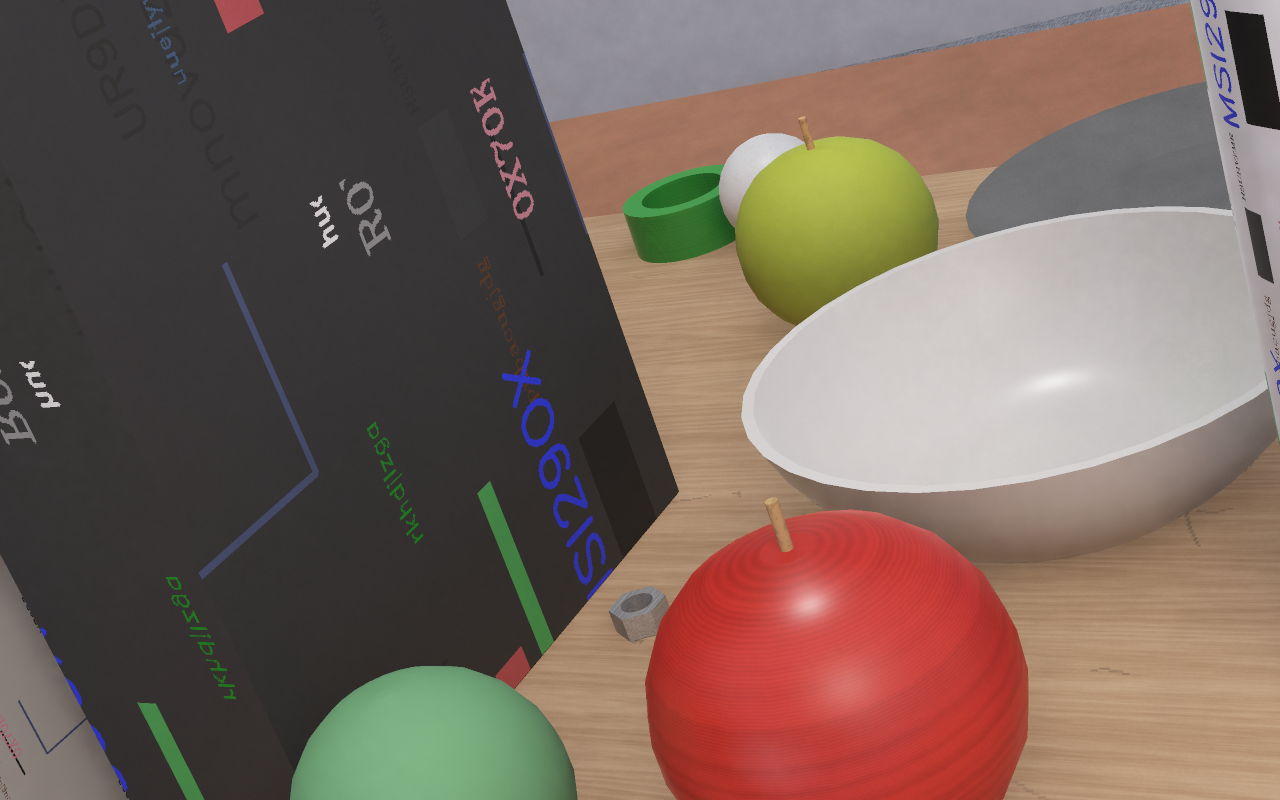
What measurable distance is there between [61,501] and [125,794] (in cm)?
9.9

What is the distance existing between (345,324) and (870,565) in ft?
0.46

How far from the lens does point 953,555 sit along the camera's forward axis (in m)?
0.34

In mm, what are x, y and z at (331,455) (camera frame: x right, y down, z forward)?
(-67, 12, 403)

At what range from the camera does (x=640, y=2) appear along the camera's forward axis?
345.1 centimetres

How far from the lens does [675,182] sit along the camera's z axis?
28.39 inches

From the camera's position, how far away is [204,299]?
0.38 m

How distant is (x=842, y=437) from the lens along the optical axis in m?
0.48

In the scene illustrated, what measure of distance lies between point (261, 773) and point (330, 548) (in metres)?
0.05

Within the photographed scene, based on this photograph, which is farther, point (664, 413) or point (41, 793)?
point (664, 413)

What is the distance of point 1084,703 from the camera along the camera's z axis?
1.241 feet

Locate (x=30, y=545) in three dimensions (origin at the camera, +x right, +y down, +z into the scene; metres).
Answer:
(-0.129, 0.031, 0.392)

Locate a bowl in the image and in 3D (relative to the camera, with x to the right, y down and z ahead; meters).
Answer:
(1028, 385), at (0.103, -0.004, 0.494)

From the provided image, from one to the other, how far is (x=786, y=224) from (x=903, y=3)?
9.390 ft

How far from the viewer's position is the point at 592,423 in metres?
0.49

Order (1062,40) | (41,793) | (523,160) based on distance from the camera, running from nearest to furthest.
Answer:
(41,793)
(523,160)
(1062,40)

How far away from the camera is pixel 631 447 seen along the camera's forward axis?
1.646 feet

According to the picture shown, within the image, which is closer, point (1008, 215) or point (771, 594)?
point (771, 594)
